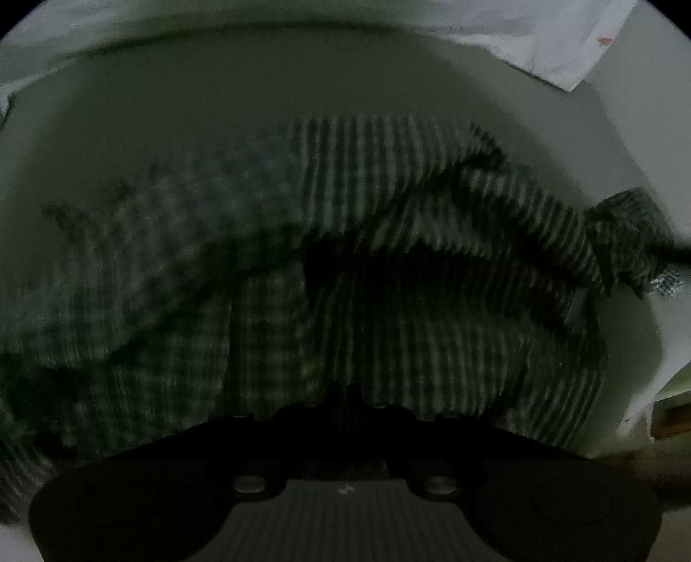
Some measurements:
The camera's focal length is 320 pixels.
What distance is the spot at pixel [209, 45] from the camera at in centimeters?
27.0 centimeters

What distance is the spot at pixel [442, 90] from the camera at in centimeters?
30.9 centimeters

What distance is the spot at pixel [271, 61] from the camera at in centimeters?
26.7 centimeters

